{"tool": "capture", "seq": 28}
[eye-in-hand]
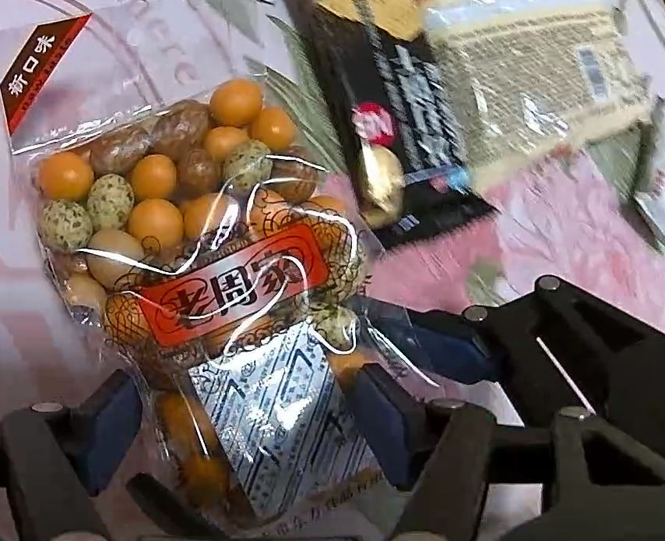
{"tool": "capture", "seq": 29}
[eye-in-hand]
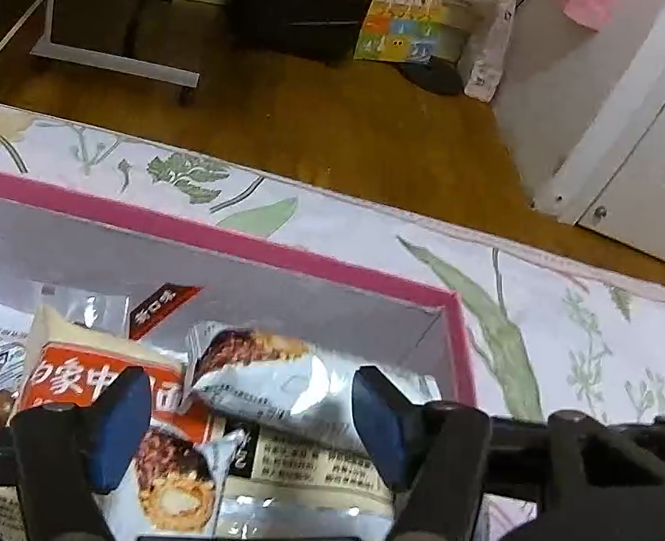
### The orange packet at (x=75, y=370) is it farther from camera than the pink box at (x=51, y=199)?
no

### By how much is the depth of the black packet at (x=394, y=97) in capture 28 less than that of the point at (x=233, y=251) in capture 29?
3.9 centimeters

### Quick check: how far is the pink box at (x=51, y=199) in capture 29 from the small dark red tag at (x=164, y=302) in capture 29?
7.2 centimeters

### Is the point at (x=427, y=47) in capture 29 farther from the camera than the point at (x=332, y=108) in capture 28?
yes

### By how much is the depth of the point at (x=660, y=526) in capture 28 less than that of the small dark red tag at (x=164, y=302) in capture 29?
20.4 centimeters

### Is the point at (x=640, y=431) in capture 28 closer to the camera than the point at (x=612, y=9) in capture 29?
yes

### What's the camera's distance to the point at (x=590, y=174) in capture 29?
135.4 centimeters

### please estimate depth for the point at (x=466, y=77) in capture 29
172.3 centimeters

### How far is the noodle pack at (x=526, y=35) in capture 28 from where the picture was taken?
26.1 centimeters

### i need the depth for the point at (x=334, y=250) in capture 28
17.4 centimeters

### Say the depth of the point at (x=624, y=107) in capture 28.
29.6 centimeters

